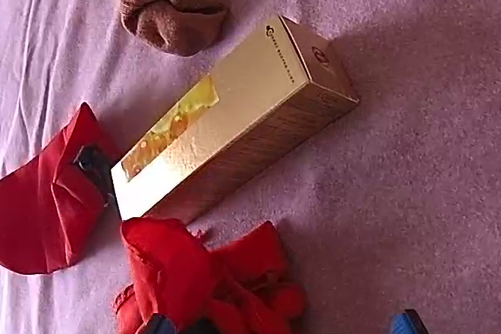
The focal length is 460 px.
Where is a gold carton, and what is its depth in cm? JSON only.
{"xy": [282, 85], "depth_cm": 16.2}
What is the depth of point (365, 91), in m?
0.183
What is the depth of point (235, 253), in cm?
20.0
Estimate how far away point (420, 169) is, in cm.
17.0
